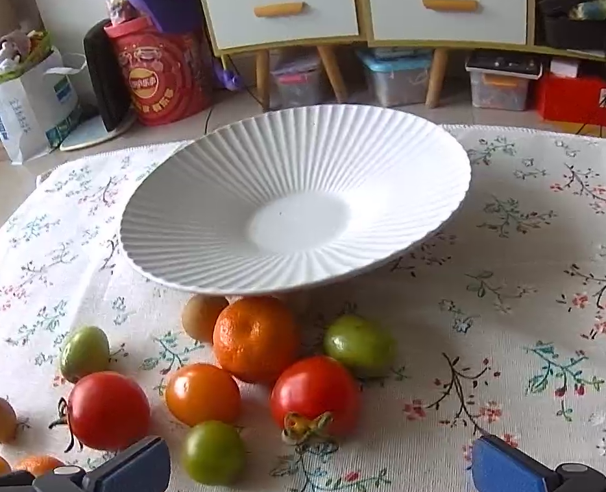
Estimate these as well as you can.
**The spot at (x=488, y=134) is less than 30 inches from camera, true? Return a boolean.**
True

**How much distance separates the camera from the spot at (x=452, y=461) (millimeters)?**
174 millimeters, roughly.

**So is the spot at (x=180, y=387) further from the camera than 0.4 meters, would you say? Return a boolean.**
False

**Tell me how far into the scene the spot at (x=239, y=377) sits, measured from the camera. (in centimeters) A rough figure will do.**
Approximately 21 centimeters.

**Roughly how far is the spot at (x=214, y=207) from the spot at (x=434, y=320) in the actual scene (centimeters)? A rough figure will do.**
About 16 centimeters.

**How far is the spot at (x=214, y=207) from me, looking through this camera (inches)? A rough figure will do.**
It's 12 inches away.

